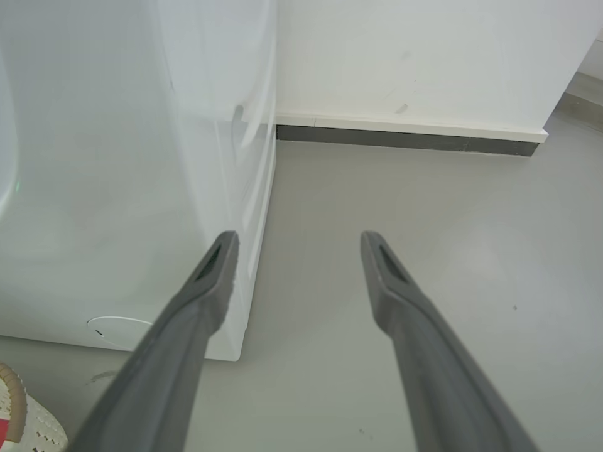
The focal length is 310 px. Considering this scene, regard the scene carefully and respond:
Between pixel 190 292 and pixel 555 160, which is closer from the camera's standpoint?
pixel 190 292

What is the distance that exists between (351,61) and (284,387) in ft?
2.193

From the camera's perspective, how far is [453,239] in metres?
0.615

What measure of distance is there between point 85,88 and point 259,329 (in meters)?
0.398

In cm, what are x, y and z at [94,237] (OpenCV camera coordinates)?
(-15.7, 0.9, 22.7)

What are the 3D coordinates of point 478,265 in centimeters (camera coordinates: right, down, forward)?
(32.7, 7.3, 57.5)

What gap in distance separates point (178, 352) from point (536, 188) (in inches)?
35.56

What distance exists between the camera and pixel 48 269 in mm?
263

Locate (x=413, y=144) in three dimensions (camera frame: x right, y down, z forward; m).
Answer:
(0.294, -0.216, 0.816)

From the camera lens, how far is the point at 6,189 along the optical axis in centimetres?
21.6

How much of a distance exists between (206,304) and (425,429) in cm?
5.7

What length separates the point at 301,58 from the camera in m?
0.699

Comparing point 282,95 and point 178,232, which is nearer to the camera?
point 178,232

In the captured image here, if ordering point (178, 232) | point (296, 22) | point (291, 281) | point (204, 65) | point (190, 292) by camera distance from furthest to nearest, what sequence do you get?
point (296, 22) → point (291, 281) → point (178, 232) → point (204, 65) → point (190, 292)

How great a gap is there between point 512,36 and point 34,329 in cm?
98.1

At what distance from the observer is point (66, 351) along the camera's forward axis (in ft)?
1.374

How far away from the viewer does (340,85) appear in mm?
734

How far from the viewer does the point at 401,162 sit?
0.790 meters

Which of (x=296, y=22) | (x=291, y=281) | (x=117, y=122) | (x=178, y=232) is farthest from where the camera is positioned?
(x=296, y=22)

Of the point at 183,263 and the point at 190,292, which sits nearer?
the point at 190,292

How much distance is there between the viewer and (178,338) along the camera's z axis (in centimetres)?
7.0

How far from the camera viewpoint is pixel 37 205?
20.3 cm

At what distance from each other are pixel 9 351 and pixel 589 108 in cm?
159.5
